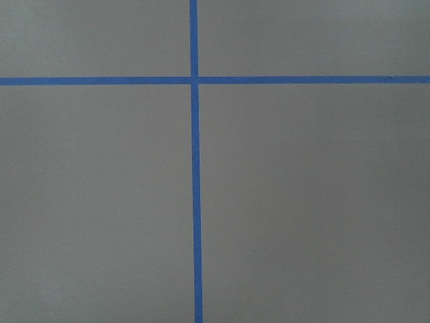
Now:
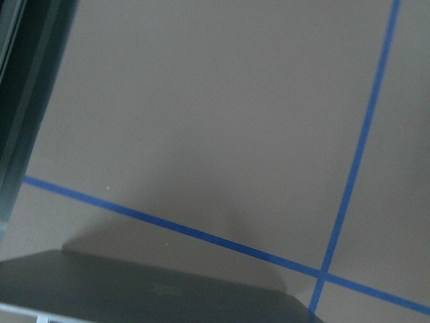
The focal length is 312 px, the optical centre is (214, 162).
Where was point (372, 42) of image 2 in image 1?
[179, 146]
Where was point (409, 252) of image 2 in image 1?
out of view
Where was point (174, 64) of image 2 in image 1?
out of view
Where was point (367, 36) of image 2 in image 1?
[172, 142]
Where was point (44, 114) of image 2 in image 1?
out of view
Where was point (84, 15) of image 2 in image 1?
out of view
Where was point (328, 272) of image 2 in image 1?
out of view
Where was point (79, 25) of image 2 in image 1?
out of view
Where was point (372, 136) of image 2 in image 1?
[210, 238]
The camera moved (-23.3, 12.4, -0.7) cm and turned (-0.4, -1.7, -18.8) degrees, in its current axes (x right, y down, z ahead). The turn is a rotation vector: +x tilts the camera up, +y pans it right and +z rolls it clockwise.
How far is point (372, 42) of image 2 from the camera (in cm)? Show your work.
In image 1: (179, 146)
Lens distortion: small
With the camera's turn undone = (179, 146) rotated by (0.4, 1.7, 18.8) degrees = (196, 135)
Disparity in x = 196 - 372 = -176 px
Pixels from centre = 196 - 214 = -18 px
Depth = (focal length * move right - pixels from centre * move ahead) / disparity = (312 * (-23.3) - (-18) * (-0.7)) / (-176) = (-7269.6 - 12.6) / (-176) = -7282.2 / (-176) = 41.4 cm
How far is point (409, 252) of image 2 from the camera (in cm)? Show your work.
In image 1: out of view, so can't triangulate
Depth: about 41.2 cm
